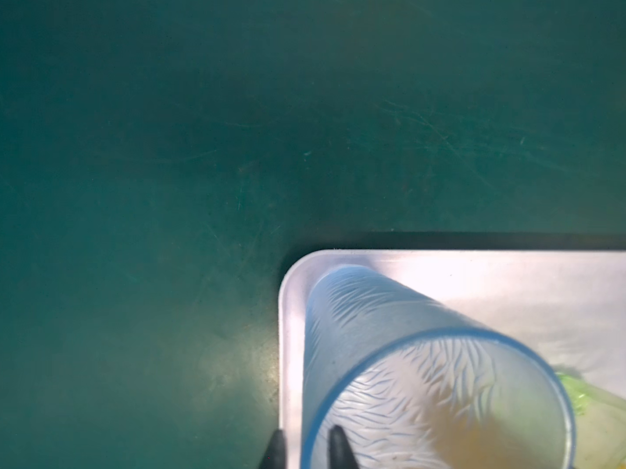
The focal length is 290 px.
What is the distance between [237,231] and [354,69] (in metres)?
0.125

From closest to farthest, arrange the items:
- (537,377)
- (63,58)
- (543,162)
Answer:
(537,377) < (63,58) < (543,162)

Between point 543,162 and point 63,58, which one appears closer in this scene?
point 63,58

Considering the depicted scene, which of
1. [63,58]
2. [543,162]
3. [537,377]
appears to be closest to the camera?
[537,377]

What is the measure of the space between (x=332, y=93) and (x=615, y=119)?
0.197 meters

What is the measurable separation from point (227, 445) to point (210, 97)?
240 millimetres

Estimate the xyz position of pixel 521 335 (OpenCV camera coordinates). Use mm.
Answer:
(164, 75, 228)

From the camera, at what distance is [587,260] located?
0.226m

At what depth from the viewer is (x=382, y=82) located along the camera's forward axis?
0.676 ft

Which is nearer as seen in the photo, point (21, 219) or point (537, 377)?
point (537, 377)

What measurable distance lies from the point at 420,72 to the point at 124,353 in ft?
0.905

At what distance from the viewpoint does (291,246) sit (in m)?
0.210

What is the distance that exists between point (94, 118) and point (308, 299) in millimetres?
177

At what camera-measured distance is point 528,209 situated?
222 mm

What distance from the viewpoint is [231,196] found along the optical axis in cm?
20.4

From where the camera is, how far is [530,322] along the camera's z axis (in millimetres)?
227

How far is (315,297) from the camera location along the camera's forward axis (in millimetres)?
207

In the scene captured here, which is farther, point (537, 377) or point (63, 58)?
point (63, 58)

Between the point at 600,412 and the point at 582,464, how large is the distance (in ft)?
0.139

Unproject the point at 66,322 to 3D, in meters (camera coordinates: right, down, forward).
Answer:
(-0.178, 0.060, 0.202)

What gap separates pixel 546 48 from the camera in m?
0.212

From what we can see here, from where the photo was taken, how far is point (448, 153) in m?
0.213

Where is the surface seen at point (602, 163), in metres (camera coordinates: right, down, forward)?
(0.205, -0.046, 0.223)
